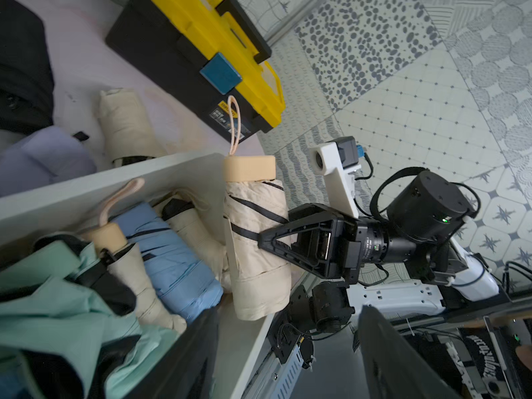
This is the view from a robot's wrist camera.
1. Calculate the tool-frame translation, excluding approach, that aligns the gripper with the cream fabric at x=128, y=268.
left by 151 millimeters, then down by 65 millimeters
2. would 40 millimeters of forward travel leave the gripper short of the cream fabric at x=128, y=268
yes
